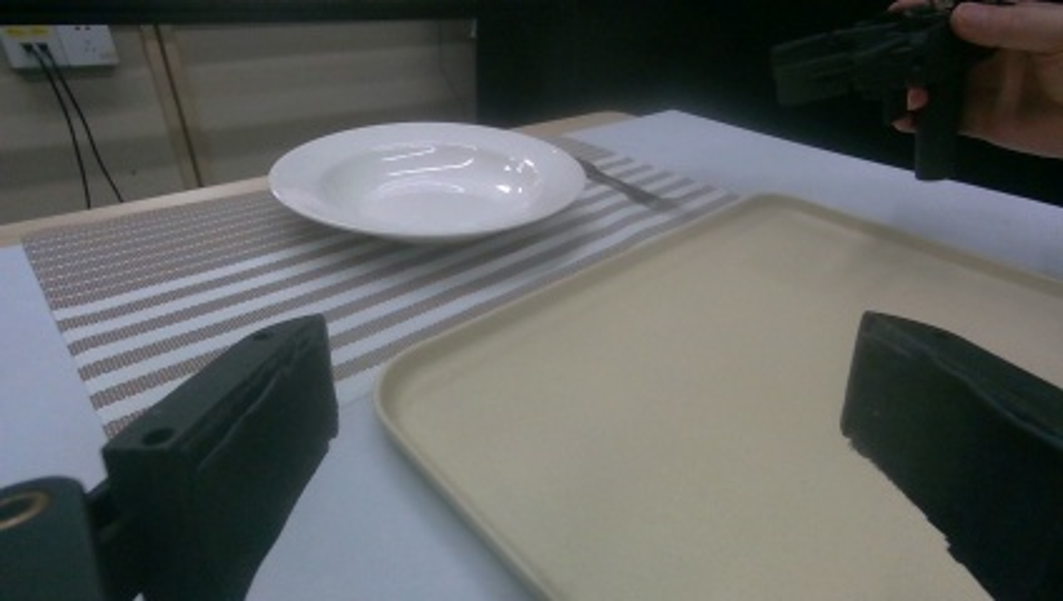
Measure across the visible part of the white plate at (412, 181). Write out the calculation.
True size ≈ 20.5 cm
Edges: (269, 182), (582, 182)
Apparent size = 582 − 269 = 313 px
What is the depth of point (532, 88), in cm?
140.6
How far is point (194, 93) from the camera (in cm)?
127.7
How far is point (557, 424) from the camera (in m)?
0.23
